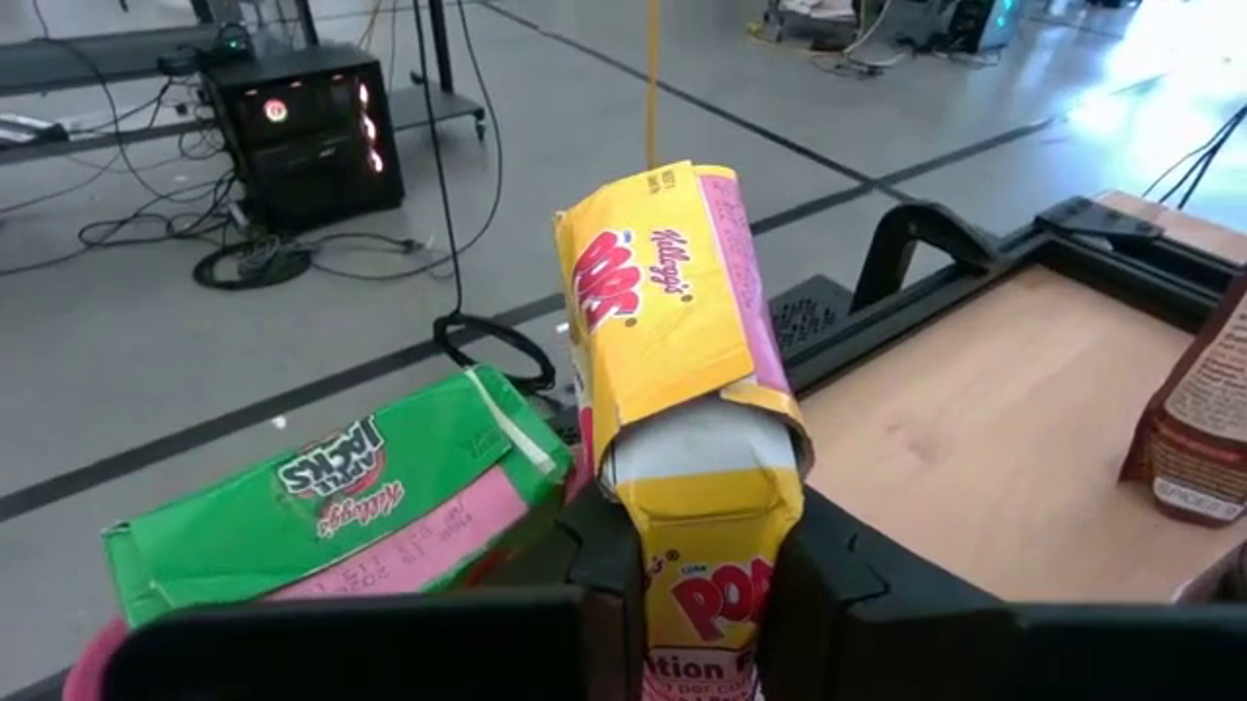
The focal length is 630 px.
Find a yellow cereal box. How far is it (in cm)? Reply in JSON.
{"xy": [690, 415], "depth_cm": 7.9}
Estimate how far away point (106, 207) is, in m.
2.143
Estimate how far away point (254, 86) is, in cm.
182.1
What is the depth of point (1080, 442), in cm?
29.9
